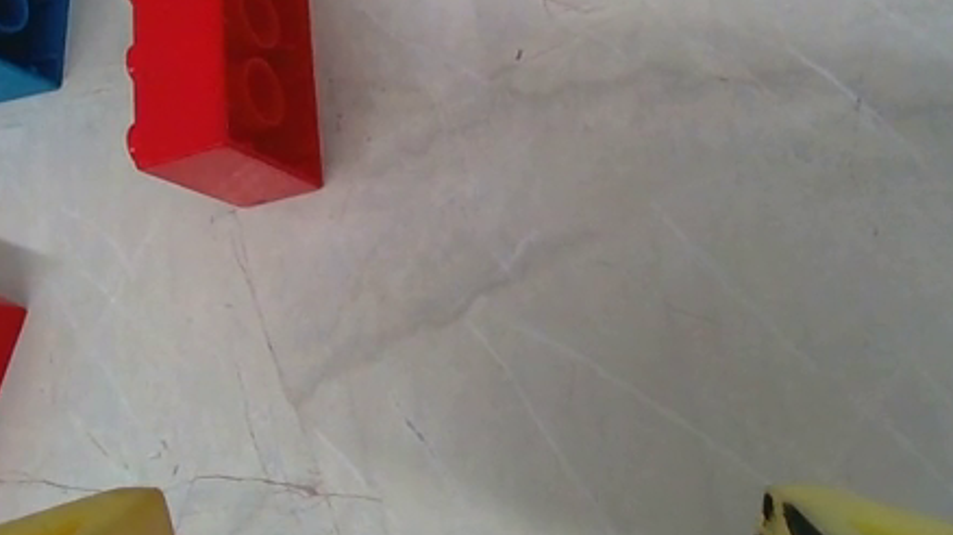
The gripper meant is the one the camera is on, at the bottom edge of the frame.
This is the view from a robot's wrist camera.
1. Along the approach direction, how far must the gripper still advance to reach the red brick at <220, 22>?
The red brick at <220, 22> lies ahead of the gripper tips, along the gripper axis, by 7.9 centimetres.
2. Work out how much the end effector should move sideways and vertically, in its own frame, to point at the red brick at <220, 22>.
The in-plane displacement from the gripper axis to the red brick at <220, 22> amounts to 4.1 centimetres left and 3.6 centimetres up.
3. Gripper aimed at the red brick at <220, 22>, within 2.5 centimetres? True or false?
false
